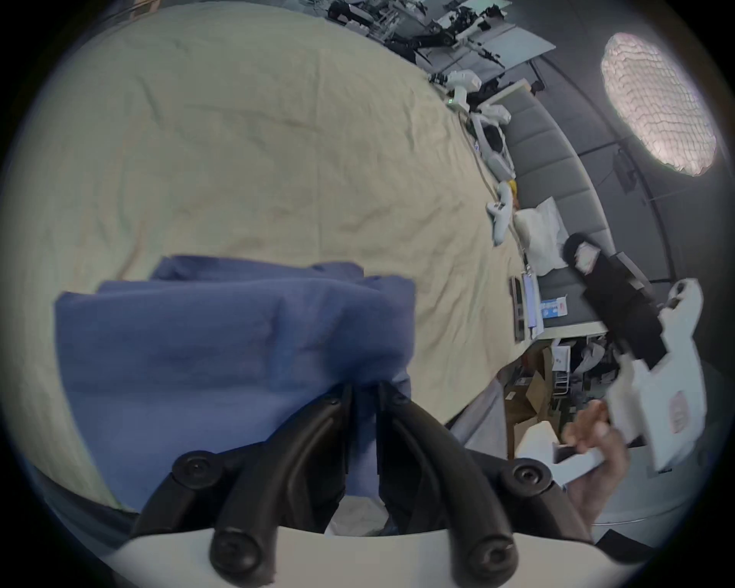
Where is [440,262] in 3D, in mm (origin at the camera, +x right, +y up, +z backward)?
(100, 44, -284)

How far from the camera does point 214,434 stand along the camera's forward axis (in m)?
0.092

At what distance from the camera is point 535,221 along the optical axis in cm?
58.2

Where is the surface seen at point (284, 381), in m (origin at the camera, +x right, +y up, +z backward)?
(-0.051, -0.054, -0.121)

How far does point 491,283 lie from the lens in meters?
0.386

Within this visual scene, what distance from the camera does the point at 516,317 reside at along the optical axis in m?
0.443

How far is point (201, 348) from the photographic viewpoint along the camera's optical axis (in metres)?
0.099

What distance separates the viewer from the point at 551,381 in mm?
1418

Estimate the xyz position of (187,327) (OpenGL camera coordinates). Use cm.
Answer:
(-10.1, -1.9, -9.3)

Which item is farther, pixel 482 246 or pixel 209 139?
pixel 482 246

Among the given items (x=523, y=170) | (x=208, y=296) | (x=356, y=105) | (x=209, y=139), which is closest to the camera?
(x=208, y=296)

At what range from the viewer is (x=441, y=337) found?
0.846ft

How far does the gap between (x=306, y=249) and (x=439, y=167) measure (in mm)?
326

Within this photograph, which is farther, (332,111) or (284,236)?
(332,111)

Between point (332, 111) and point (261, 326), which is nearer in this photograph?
point (261, 326)

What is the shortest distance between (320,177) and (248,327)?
0.158m

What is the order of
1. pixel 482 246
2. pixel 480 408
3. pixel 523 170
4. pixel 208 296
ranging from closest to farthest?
pixel 208 296 < pixel 480 408 < pixel 482 246 < pixel 523 170

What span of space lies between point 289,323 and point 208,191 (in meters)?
0.125

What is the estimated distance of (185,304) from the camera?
0.094 m

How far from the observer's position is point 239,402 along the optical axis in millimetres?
108

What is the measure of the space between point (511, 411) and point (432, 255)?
5.180ft

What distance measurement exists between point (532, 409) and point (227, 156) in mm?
1884

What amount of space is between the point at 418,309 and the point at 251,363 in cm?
18.0
